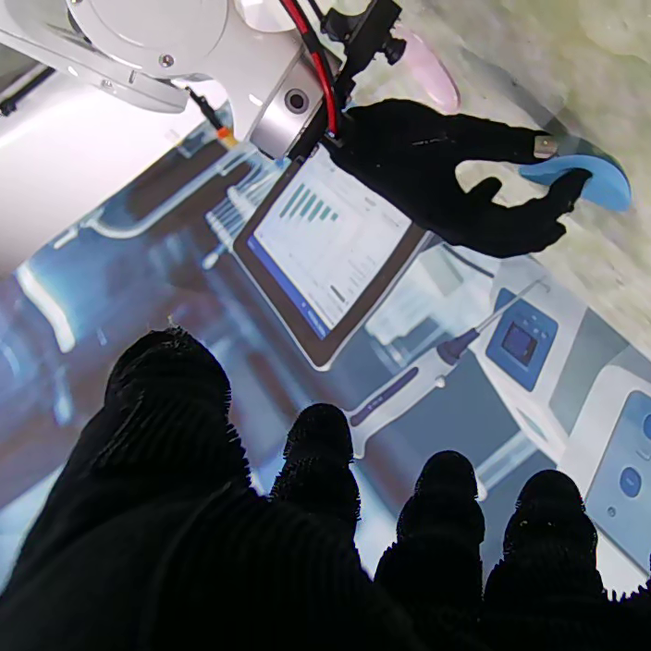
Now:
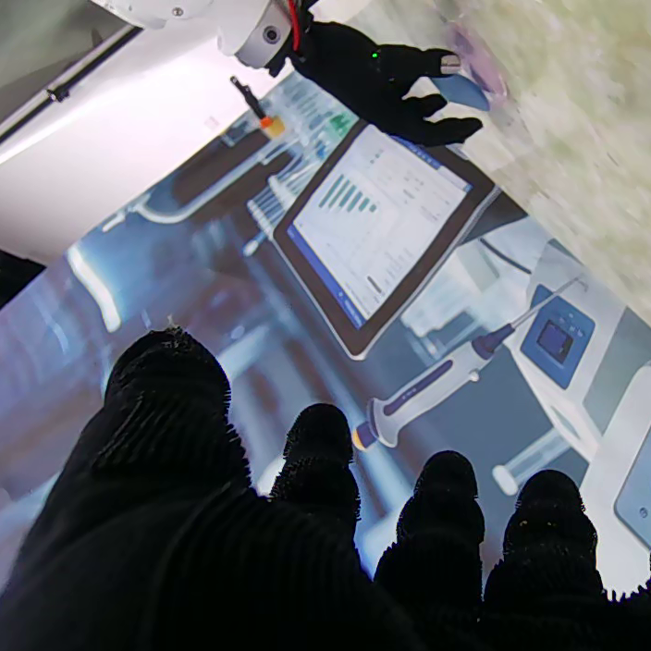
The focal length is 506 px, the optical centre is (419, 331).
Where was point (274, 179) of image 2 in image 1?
[233, 191]
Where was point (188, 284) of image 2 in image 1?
[146, 300]
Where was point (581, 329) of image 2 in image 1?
[544, 331]
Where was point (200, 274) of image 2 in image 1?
[158, 289]
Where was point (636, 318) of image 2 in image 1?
[597, 318]
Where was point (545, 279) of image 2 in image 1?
[507, 282]
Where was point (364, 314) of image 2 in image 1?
[328, 324]
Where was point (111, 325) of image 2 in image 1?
[65, 346]
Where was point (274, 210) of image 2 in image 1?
[233, 221]
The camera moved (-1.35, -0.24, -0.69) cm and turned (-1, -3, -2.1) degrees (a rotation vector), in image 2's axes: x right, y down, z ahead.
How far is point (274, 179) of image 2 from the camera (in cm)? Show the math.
In image 1: (233, 191)
Lens distortion: small
Without the rotation = (233, 191) rotated by (1, 3, 2.1) degrees = (267, 178)
Shift in x = 267 - 274 = -7 px, too small to triangulate
Depth: about 110.1 cm
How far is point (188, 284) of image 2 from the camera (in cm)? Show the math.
In image 1: (146, 300)
Lens distortion: small
Without the rotation = (146, 300) rotated by (1, 3, 2.1) degrees = (180, 283)
Shift in x = 180 - 188 = -8 px, too small to triangulate
Depth: about 106.1 cm
